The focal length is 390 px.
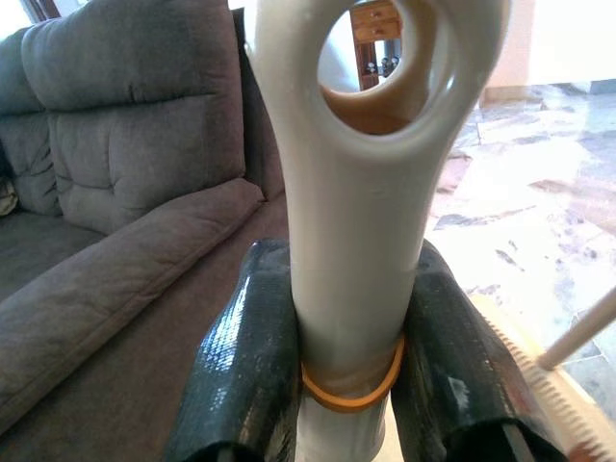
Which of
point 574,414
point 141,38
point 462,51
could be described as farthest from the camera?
point 141,38

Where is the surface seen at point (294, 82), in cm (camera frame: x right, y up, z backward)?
(-0.3, 2.4, -6.5)

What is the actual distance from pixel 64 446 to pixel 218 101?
0.629 meters

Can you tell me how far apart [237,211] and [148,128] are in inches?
10.04

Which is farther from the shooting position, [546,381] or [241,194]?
[241,194]

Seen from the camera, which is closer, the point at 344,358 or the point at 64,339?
the point at 344,358

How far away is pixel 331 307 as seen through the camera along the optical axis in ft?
0.198

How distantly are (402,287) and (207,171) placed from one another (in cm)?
80.2

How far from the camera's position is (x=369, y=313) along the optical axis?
61 mm

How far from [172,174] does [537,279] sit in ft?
3.397

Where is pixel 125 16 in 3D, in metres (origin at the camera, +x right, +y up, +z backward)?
(-0.354, 0.404, -0.746)

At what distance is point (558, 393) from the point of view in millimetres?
372

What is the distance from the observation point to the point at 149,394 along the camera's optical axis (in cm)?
65.5

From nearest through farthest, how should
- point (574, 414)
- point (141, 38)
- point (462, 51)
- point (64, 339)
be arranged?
point (462, 51), point (574, 414), point (64, 339), point (141, 38)

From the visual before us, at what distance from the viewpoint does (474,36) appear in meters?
0.061

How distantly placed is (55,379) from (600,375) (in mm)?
1038

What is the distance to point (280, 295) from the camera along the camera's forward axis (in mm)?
64

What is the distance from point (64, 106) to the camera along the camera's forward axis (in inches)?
39.76

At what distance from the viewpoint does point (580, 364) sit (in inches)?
35.24

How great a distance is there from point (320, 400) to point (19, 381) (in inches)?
23.26

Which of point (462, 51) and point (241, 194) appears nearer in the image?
point (462, 51)

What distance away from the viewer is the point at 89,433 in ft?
1.906

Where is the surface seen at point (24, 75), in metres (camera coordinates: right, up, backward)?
(-0.785, 0.420, -1.076)
